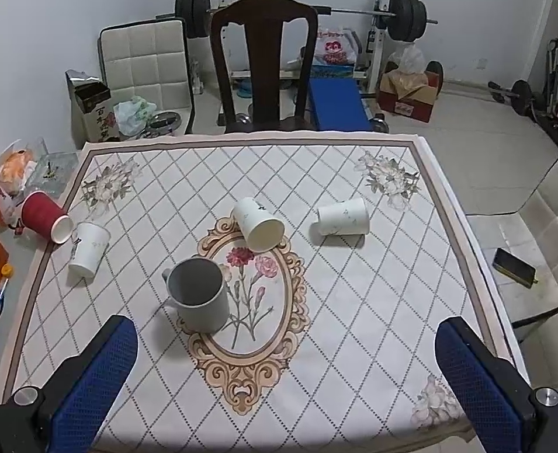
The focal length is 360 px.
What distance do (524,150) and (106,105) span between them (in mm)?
2615

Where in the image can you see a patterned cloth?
(376, 316)

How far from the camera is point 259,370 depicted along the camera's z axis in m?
0.512

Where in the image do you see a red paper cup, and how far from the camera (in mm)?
[46, 215], 625 mm

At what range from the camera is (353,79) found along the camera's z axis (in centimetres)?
207.2

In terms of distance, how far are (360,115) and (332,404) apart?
169.9 centimetres

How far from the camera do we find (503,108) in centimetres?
252.1

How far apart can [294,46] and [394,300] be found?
86.72 inches

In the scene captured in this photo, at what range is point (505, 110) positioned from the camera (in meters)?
2.508

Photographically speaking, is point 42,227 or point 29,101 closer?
point 42,227

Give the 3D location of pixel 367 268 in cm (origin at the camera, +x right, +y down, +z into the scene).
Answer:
(15.9, 7.6, 63.3)

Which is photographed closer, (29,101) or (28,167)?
(28,167)

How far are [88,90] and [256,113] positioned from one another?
697 mm

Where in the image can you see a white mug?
(198, 294)

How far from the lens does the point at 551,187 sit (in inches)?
37.24

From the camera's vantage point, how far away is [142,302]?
58.5 centimetres

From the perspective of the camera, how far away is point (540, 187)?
99.2 centimetres

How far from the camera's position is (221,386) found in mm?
494

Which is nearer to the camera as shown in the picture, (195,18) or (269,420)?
(269,420)

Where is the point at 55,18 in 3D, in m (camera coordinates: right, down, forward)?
(-0.799, -0.728, 0.934)
